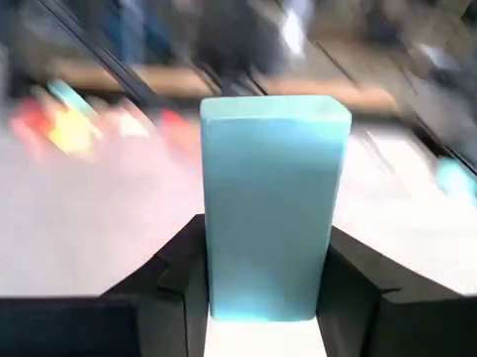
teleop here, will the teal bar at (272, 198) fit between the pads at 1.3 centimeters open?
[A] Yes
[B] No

[B] No

